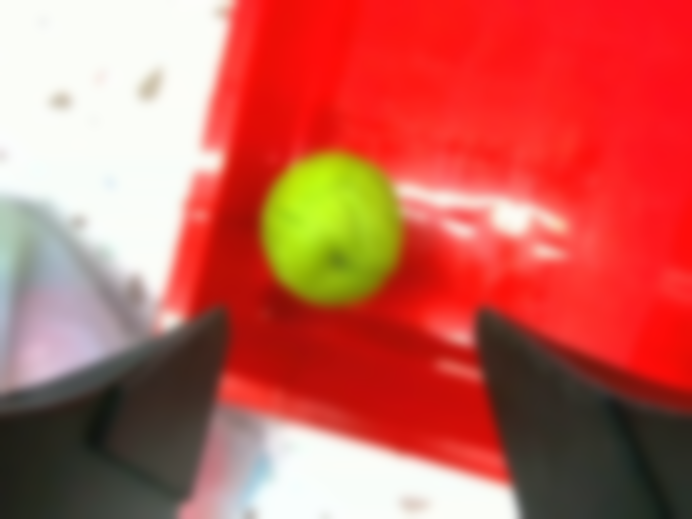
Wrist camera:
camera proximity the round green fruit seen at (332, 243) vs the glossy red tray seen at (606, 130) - the round green fruit
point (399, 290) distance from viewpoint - 0.242 meters
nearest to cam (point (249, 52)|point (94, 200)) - point (249, 52)
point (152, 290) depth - 0.259 meters
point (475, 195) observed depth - 0.234 meters
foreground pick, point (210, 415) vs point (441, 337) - point (210, 415)
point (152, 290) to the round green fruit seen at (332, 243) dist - 0.140 meters
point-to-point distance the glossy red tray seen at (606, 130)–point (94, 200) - 0.297 meters
